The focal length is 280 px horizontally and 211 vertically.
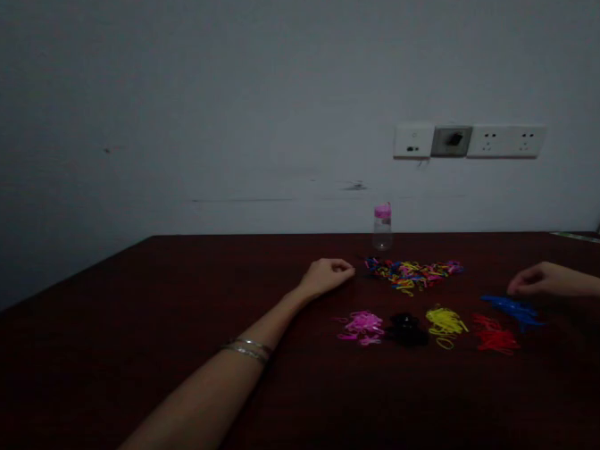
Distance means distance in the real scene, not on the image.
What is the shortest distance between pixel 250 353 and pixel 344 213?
47.9 cm

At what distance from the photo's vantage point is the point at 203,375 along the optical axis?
0.901 ft

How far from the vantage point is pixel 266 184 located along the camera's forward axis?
71.7cm

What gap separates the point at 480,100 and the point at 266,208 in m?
0.580

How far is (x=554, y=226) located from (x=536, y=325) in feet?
1.624

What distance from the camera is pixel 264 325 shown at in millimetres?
356

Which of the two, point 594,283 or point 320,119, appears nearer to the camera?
point 594,283

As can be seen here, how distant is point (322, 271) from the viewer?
0.458m

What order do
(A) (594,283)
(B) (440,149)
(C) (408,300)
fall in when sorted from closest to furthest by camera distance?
(A) (594,283), (C) (408,300), (B) (440,149)

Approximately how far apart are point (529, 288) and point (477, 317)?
93 mm

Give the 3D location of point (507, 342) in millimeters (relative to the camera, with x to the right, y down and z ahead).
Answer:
(263, 199, 296)

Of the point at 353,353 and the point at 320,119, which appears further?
the point at 320,119

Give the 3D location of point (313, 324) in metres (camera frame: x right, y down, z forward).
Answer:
(0.021, 0.189, 0.394)

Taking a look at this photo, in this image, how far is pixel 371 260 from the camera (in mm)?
557

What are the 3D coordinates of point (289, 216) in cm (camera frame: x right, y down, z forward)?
(-2.1, -2.8, 72.7)

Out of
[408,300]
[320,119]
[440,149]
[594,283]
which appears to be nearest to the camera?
[594,283]

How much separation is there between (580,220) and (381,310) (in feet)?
2.209

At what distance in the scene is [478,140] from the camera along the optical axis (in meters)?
0.559

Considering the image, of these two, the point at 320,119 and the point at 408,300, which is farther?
the point at 320,119

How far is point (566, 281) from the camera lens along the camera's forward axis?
290 mm

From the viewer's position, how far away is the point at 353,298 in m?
0.447

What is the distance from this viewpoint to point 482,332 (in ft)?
1.059

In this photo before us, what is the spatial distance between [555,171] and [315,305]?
0.686 metres
